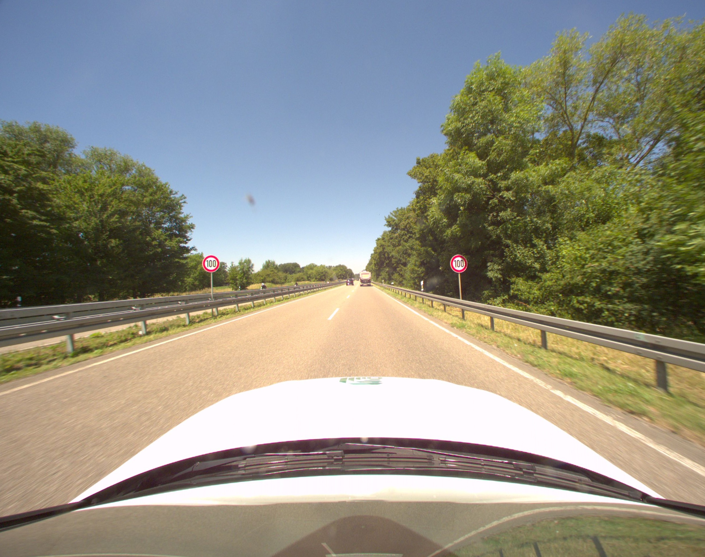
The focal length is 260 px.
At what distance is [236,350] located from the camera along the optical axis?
227 inches

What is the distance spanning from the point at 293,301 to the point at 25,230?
17.6m

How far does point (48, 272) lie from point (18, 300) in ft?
12.5

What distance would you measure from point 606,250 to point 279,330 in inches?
353

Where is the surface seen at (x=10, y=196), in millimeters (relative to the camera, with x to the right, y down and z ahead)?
(-22587, -5142, 17167)

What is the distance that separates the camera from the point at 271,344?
6.16m

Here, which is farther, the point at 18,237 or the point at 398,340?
the point at 18,237

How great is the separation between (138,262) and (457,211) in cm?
3194

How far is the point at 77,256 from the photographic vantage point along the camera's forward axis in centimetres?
2447

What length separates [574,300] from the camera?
701 centimetres

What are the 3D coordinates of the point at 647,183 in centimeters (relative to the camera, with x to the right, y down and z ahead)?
(631, -201, 574)

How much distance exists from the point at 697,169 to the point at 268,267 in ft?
261

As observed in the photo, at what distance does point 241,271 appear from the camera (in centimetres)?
4659

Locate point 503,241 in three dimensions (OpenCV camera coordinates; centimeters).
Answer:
(549, -131, 990)

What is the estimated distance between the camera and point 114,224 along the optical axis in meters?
23.5

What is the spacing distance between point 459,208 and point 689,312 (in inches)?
302

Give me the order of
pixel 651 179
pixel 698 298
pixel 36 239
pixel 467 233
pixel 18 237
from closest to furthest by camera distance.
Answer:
pixel 698 298, pixel 651 179, pixel 467 233, pixel 36 239, pixel 18 237

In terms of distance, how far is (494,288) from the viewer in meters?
12.0

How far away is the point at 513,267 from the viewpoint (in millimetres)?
10641

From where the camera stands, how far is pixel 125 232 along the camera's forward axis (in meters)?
24.9

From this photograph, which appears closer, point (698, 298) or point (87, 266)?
point (698, 298)

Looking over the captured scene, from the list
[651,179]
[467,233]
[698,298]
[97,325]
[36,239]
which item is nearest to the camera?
[698,298]

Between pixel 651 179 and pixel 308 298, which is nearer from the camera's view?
pixel 651 179
